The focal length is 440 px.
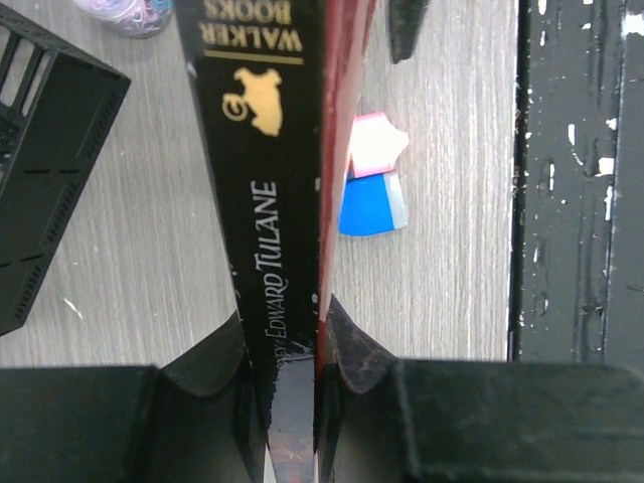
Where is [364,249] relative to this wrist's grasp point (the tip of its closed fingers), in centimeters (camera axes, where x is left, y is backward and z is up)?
(-4.6, -20.1, 1.3)

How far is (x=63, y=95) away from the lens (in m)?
0.28

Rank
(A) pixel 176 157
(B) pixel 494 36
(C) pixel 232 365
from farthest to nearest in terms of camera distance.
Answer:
(A) pixel 176 157
(B) pixel 494 36
(C) pixel 232 365

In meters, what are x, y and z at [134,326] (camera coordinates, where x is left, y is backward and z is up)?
(0.169, -0.379, -0.076)

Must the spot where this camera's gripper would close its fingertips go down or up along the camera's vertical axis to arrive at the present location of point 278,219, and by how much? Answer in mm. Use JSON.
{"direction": "up", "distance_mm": 22}

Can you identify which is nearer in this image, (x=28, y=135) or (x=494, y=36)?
(x=28, y=135)

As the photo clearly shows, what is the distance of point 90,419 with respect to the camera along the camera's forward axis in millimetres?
30

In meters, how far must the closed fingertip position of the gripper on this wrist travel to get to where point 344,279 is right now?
0.21

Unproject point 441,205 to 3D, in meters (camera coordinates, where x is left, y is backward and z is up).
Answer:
(-0.091, -0.339, 0.027)

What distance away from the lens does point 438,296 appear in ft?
1.15

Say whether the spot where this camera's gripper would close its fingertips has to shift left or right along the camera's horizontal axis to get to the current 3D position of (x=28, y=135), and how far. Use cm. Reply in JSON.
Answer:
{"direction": "left", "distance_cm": 18.2}

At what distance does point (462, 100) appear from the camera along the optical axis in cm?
32.6

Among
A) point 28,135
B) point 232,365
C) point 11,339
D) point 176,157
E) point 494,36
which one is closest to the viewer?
point 232,365

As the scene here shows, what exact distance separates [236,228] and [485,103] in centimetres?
30.9

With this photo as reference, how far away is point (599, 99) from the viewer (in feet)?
1.04

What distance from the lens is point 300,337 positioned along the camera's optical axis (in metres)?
0.08

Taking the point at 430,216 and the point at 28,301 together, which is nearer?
the point at 430,216

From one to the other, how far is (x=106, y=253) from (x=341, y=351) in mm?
342

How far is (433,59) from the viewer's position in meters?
0.32

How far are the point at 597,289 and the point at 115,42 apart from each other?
0.42 meters

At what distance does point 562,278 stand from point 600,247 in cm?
3.4

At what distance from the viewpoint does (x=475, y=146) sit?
33.0 centimetres

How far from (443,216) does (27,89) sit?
359mm

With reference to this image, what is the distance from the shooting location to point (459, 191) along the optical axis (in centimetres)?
33.7

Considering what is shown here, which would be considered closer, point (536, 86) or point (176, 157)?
point (536, 86)

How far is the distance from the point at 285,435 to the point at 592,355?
12.68 inches

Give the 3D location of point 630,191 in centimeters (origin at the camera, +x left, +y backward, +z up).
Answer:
(-22.1, -32.3, 3.6)
